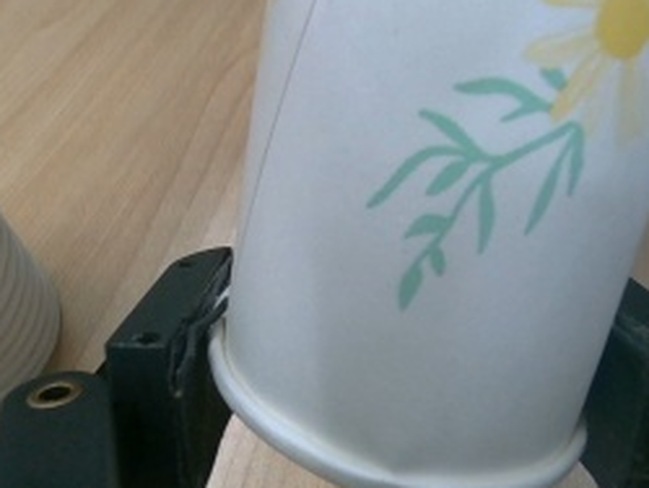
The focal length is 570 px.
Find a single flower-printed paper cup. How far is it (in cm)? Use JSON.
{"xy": [453, 247], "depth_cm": 6.3}
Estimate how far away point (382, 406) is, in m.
0.070
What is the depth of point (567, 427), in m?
0.080
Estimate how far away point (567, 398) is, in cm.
7.6
